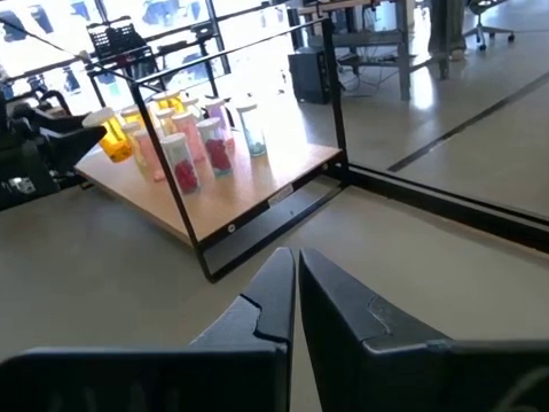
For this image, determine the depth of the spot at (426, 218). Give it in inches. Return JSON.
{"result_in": 13.9}
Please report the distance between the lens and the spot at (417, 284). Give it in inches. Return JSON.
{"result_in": 11.3}
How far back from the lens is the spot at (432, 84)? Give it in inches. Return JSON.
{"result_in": 126.4}
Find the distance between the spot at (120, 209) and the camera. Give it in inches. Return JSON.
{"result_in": 20.5}
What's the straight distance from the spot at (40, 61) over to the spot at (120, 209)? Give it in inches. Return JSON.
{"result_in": 126.9}
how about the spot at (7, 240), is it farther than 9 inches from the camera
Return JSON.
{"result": true}
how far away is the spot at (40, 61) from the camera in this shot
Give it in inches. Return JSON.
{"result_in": 117.5}
